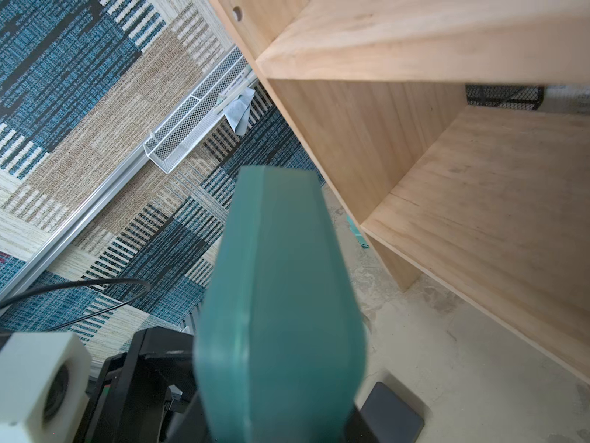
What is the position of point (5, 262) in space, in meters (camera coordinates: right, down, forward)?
(-0.600, 0.079, 0.457)

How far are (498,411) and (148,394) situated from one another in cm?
41.7

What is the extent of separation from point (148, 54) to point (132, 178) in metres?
0.24

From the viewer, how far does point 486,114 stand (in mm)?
320

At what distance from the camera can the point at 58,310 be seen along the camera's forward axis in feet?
1.79

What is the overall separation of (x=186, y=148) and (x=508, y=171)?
494mm

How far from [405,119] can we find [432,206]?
9.7 cm

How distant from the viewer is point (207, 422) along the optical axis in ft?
0.19

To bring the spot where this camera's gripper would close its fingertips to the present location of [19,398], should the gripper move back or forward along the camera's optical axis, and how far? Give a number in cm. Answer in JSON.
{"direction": "back", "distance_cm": 2.9}

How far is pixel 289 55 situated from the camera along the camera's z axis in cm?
15.0

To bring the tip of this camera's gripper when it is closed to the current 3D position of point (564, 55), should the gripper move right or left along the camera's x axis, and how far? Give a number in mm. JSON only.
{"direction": "right", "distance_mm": 70}

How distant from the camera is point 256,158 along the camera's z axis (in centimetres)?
66.9

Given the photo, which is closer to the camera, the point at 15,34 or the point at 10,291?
the point at 15,34

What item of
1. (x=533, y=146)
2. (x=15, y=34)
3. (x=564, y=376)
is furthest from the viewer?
(x=15, y=34)

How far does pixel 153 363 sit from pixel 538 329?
27.2cm

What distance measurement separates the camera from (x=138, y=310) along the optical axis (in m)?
0.66

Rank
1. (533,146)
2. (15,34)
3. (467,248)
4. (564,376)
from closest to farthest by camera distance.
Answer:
1. (467,248)
2. (533,146)
3. (564,376)
4. (15,34)

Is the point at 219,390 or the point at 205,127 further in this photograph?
the point at 205,127

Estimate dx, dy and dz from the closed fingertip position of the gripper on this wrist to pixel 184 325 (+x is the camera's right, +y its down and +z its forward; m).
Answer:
(-0.332, 0.246, 0.635)

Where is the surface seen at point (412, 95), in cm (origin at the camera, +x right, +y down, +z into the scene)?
(12.5, -12.8, 28.4)

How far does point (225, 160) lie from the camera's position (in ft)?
2.05

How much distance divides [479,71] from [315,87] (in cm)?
16.3

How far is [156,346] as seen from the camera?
0.504 feet

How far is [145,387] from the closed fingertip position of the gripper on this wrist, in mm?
103

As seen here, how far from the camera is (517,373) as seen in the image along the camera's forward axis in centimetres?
35.2

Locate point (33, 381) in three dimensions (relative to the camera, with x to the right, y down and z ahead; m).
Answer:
(-0.080, 0.046, 0.069)
